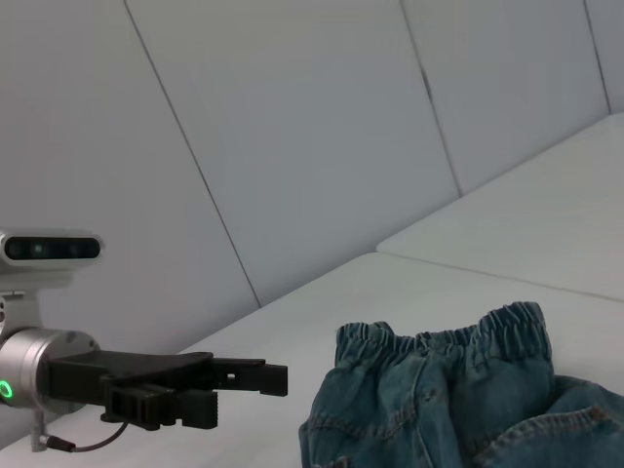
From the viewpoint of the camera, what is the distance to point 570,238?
70.2cm

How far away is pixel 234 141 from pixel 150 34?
0.18 metres

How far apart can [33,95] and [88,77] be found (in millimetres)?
68

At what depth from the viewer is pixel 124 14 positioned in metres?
0.76

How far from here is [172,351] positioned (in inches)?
33.77

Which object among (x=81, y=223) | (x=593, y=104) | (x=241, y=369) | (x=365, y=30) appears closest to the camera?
(x=241, y=369)

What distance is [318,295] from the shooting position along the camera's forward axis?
2.736 ft

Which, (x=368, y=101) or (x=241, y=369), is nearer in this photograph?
(x=241, y=369)

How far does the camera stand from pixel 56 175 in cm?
75.7

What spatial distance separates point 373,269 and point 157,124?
361mm

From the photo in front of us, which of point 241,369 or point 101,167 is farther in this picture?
point 101,167

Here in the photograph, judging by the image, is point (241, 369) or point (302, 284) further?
point (302, 284)

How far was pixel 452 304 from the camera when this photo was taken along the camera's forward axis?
65.8 cm

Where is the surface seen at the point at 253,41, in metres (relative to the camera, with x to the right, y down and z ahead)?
(-0.090, -0.273, 0.835)

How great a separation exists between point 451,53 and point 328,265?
0.40 meters

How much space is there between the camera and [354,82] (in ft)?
2.96

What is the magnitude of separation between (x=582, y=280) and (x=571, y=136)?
0.56 meters

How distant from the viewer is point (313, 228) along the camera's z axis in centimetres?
91.6

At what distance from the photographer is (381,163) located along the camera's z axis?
0.94m

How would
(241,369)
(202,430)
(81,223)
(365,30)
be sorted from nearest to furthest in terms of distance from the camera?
(241,369) → (202,430) → (81,223) → (365,30)

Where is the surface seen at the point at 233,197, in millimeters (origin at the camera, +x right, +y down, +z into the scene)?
(-123, -55, 859)

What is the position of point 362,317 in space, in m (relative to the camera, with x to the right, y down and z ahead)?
(0.053, 0.099, 0.710)

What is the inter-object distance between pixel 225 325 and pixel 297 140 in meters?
0.30
